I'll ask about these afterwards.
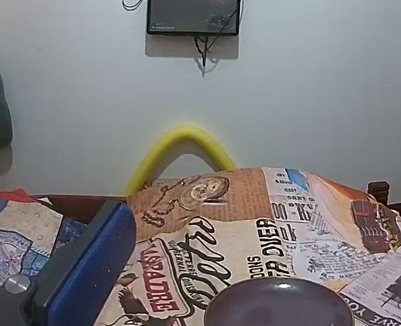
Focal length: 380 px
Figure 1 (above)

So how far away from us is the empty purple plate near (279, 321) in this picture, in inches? 18.8
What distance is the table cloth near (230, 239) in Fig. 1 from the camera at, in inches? 28.2
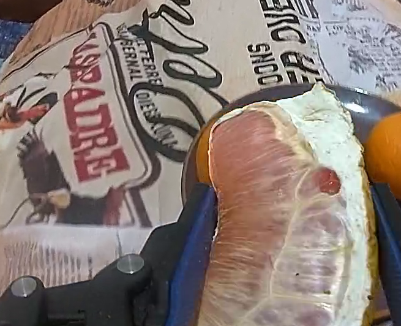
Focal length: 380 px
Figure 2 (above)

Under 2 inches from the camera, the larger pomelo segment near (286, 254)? No.
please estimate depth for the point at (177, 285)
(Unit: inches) 3.2
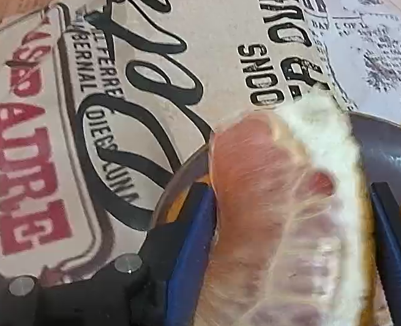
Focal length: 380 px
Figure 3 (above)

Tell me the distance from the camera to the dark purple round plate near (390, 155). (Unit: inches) 7.9
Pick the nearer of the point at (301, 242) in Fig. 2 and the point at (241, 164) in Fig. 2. point at (301, 242) in Fig. 2
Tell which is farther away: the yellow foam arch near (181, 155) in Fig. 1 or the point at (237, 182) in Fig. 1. yellow foam arch near (181, 155) in Fig. 1
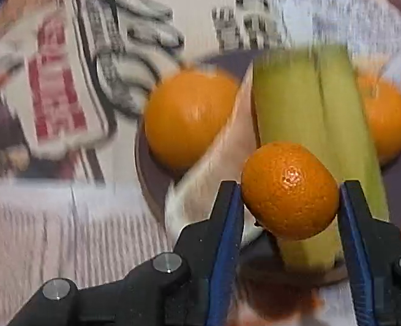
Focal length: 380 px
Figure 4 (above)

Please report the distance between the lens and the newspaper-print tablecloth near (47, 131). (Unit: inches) 9.9
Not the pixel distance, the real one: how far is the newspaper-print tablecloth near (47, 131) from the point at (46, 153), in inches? 0.8
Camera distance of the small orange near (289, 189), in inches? 4.3
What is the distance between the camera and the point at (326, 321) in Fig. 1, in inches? 18.1
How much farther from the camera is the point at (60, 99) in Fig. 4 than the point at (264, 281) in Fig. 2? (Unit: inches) 7.3
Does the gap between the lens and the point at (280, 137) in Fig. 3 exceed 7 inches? No.
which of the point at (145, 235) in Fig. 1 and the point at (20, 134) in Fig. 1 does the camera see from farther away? point at (20, 134) in Fig. 1
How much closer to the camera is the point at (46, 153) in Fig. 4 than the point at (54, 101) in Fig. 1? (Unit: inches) 56.3
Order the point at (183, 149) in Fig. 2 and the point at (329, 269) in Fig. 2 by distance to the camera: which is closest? point at (329, 269) in Fig. 2
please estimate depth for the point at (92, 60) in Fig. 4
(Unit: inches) 12.2
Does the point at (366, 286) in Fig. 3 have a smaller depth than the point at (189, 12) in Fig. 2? Yes.
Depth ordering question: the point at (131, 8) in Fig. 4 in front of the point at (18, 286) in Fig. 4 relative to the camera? No.
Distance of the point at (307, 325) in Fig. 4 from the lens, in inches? 7.1
